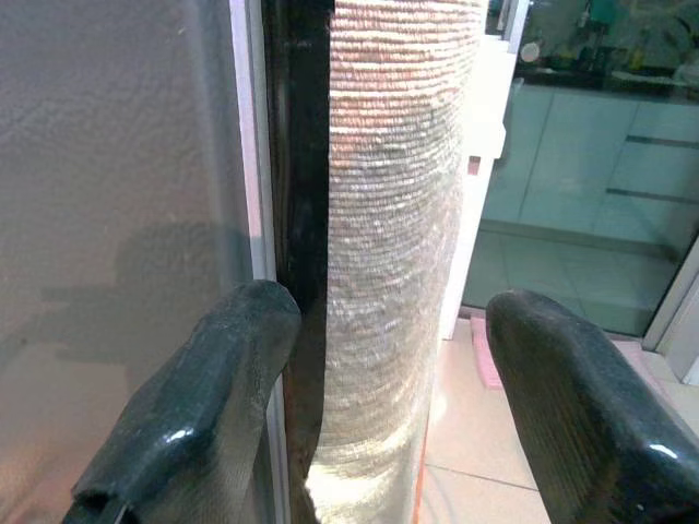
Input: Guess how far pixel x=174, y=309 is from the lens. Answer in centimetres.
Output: Roughly 12.0 cm.
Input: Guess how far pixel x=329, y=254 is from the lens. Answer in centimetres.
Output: Roughly 9.6 cm.
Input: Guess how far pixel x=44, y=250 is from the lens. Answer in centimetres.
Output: Roughly 11.9 cm.
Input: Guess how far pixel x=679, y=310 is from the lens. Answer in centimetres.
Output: Roughly 111.7 cm.
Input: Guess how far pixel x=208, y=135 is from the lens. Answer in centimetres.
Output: Roughly 9.5 cm.
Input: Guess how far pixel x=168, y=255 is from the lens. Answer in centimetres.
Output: Roughly 11.2 cm.
